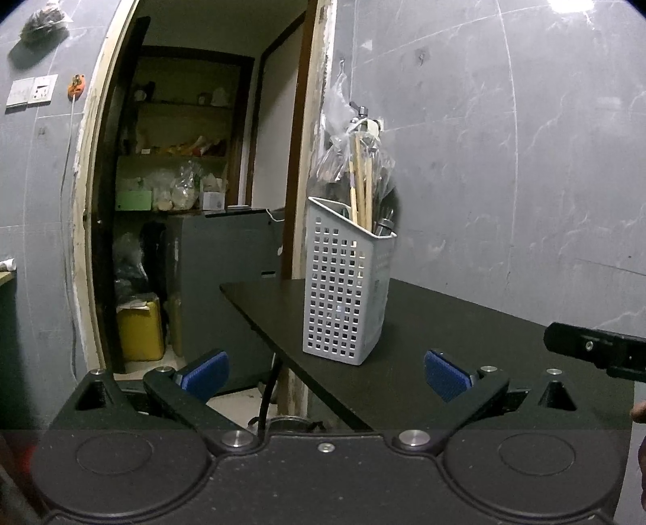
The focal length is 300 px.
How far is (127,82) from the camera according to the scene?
1.09 meters

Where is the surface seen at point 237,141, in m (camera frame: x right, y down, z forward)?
(-0.624, -0.962, 1.910)

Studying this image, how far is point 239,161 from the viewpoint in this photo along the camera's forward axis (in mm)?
1946

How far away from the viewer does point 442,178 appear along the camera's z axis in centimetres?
68.9

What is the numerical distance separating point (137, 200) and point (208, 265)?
0.93m

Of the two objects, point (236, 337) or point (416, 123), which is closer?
point (416, 123)

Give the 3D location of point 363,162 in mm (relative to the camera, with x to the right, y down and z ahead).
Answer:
(46, -142, 349)

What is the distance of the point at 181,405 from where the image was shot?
0.232 ft

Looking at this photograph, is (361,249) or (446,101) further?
(446,101)

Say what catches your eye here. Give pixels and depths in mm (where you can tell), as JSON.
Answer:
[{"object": "filled plastic bag", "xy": [332, 165], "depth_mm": 705}, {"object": "white perforated utensil basket", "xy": [347, 291], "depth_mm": 310}, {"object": "black table", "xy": [444, 323], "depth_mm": 486}, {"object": "black bar", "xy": [598, 349]}, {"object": "doorway", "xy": [194, 202], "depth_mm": 1912}, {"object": "yellow can", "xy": [139, 333], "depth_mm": 1473}]

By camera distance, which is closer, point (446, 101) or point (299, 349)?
point (299, 349)

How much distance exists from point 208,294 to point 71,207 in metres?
0.74

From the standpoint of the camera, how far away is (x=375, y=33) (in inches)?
31.45

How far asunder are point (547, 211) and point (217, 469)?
653 mm

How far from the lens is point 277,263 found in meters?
1.41

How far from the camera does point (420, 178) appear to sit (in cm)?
75.0

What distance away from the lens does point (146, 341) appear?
1.51 metres

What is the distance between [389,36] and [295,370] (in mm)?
1036
